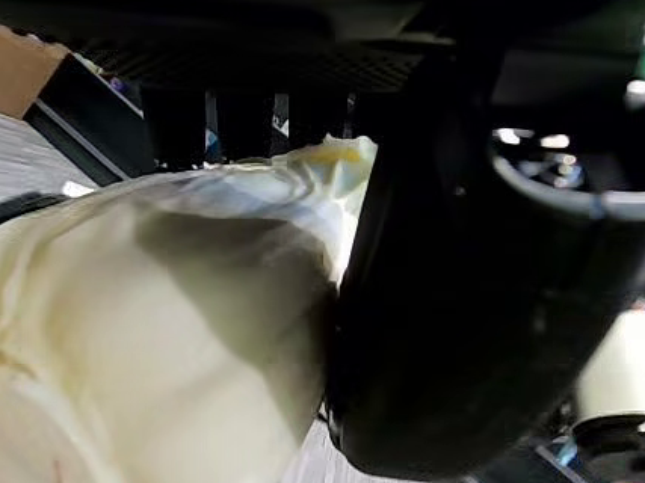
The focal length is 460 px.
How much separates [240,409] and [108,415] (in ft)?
0.063

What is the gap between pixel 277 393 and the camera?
0.076 meters

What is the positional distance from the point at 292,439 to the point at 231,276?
0.030m

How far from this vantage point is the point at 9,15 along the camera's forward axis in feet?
0.182

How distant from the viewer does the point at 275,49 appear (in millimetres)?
62

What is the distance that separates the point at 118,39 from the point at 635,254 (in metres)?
0.071

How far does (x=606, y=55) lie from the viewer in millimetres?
52

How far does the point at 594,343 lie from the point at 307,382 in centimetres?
4.3

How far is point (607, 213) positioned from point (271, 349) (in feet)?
0.164

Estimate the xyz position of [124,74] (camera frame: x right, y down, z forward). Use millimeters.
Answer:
(-34, -29, 75)

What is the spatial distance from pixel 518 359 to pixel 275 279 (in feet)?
0.125

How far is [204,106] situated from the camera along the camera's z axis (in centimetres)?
12.2

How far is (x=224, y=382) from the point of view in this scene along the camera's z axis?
0.232 ft

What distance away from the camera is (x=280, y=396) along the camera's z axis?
0.077 metres

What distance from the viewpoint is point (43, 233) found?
0.071 m

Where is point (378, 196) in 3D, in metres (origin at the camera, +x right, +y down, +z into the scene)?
(0.008, -0.006, 0.065)

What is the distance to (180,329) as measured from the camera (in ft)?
0.224

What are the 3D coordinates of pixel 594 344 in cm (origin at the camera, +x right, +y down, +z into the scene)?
(3.6, 1.4, 6.5)
